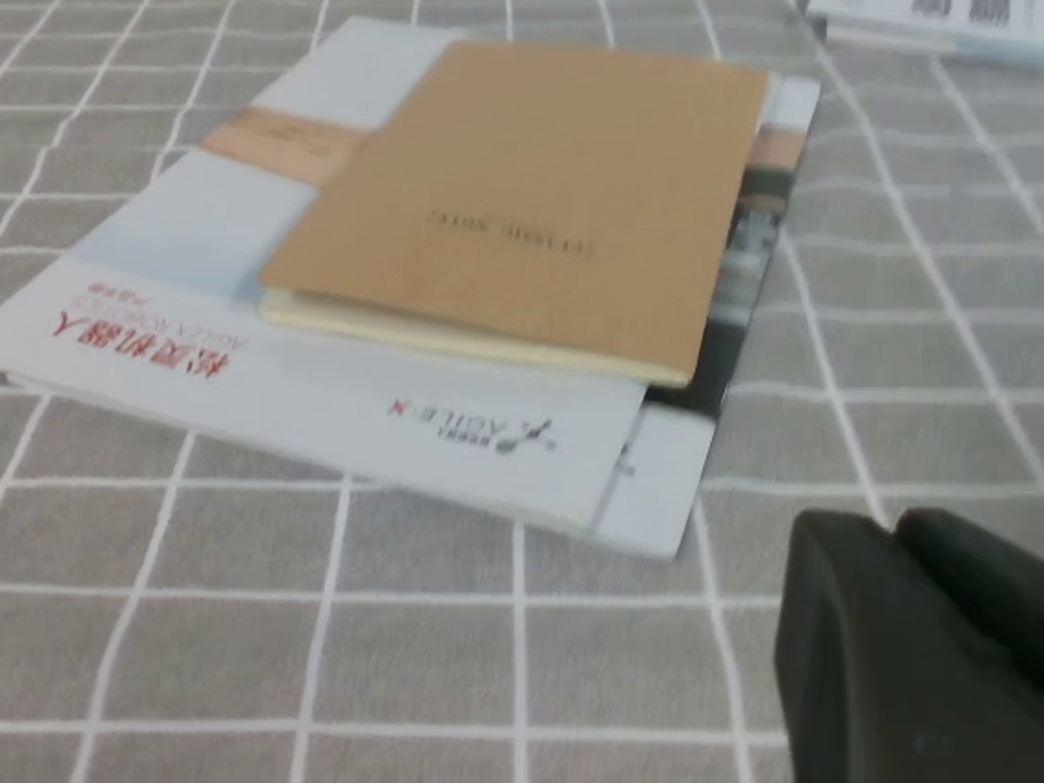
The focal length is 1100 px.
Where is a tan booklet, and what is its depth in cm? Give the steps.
Position in the image: (535, 216)
Opposite edges: (338, 170), (728, 229)
Apparent size = √((728 − 338)² + (229 − 170)²) = 394 px
Real size ≈ 14.4 cm
Distance from the camera = focal length × real size ÷ apparent size = 1100 × 14.4 ÷ 394 = 40.2 cm
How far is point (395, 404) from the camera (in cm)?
32.7
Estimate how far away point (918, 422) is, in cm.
32.6
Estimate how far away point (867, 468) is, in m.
0.312
